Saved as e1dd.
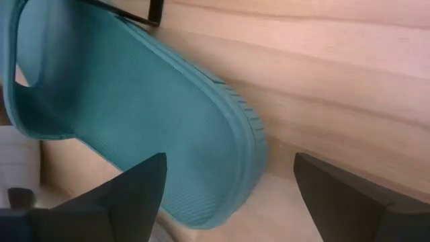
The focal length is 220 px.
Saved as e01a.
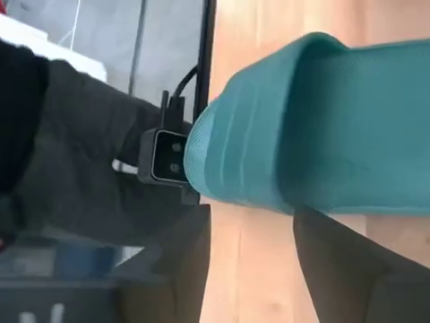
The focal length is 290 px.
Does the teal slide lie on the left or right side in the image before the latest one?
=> left
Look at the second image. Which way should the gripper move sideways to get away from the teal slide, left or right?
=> left
